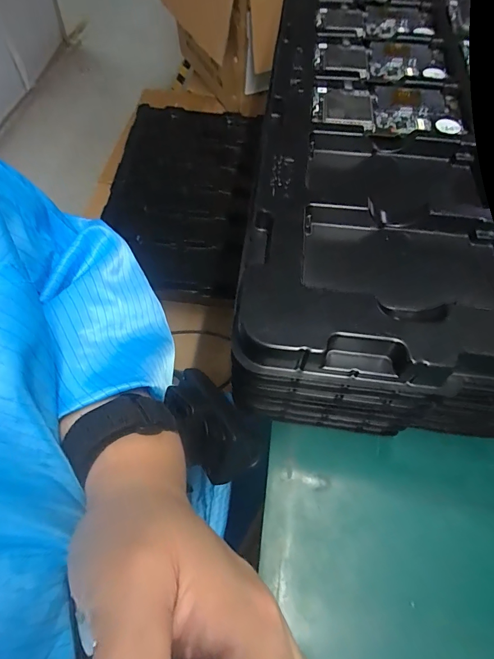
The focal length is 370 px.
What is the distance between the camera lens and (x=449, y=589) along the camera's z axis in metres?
0.231

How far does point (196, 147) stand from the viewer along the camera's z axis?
85.6 centimetres

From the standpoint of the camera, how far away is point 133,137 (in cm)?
86.7

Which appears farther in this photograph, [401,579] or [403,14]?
[403,14]

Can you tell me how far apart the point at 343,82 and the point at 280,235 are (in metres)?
0.204

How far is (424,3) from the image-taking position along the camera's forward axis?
0.403 meters

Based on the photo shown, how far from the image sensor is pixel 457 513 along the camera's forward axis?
25.2 cm

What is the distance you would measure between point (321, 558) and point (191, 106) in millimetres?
1008

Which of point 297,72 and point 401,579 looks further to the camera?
point 297,72

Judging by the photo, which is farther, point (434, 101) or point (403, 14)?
point (403, 14)

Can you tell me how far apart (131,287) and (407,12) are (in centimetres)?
43.8

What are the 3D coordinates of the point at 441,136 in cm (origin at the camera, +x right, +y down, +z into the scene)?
(15.2, -15.1, 28.6)

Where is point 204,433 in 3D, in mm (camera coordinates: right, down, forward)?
(-23, 56, 197)

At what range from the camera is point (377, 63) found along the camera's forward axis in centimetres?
35.3

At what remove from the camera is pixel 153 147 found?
83.9cm

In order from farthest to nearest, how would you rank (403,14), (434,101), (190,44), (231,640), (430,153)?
(190,44), (403,14), (434,101), (430,153), (231,640)

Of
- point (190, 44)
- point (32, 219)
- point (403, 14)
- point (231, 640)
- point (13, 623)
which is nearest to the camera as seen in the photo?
point (231, 640)

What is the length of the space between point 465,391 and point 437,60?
0.334 meters

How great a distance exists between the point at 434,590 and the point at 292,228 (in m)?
0.246

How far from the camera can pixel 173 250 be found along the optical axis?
2.307 feet

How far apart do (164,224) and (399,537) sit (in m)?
0.650

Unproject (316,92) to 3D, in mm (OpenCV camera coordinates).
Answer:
(62, -210, 324)

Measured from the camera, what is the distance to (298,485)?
255 mm
